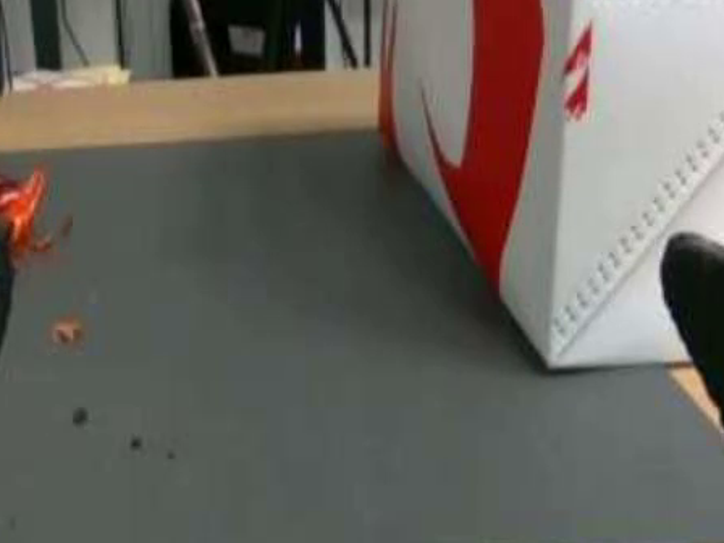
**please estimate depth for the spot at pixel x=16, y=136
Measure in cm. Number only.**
59.4

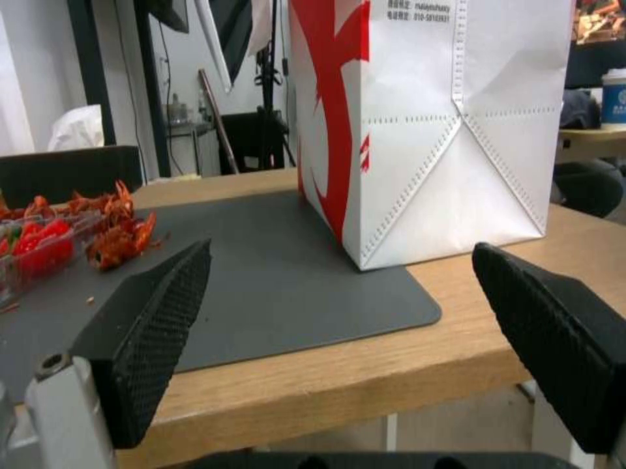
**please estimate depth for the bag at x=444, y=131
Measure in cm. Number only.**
26.3

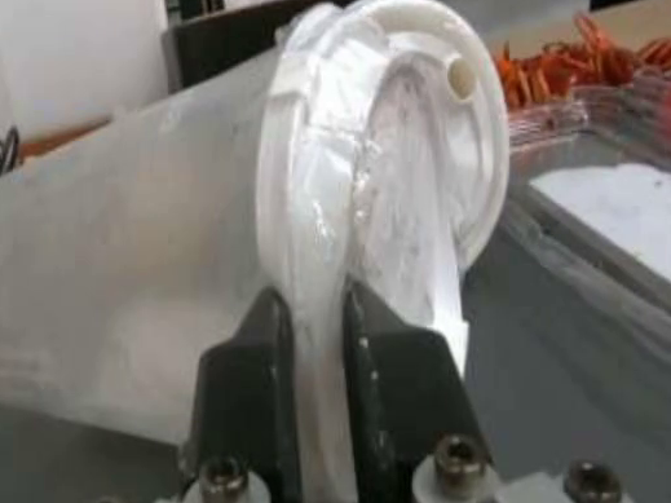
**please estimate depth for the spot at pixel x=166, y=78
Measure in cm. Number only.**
60.2

